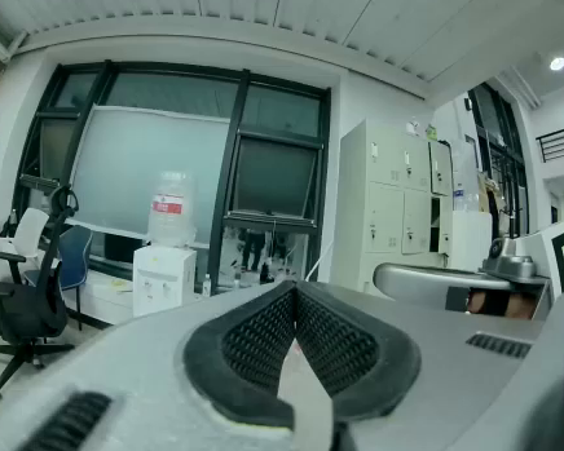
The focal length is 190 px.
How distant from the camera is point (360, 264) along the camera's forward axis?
1.15m

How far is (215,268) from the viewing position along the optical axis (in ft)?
5.44

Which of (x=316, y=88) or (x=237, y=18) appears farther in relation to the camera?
(x=316, y=88)

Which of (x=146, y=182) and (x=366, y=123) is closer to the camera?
(x=366, y=123)

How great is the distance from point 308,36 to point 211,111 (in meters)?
1.27

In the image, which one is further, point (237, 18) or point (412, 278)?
point (237, 18)

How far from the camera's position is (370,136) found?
44.59 inches

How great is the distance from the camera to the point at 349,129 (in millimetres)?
1551

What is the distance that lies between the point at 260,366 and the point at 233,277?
2022 mm

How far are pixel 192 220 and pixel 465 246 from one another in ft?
6.71

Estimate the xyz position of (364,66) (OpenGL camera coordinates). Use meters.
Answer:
(0.866, 1.638, -1.512)

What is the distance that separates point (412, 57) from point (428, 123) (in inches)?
31.59

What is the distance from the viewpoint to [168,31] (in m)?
1.14

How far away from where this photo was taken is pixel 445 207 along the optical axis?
125.1cm

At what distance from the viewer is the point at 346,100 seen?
154.6 cm

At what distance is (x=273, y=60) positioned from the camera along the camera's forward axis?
4.758 feet

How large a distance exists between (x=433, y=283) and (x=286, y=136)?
182.4cm

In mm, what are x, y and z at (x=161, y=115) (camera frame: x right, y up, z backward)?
(-1240, 1047, -1587)

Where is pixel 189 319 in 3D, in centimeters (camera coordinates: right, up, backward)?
(-3.7, -3.9, -7.4)

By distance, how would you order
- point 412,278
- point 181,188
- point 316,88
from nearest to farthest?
1. point 412,278
2. point 181,188
3. point 316,88

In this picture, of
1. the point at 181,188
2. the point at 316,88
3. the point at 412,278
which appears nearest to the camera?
the point at 412,278

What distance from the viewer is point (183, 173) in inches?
41.74

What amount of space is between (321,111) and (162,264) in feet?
6.73
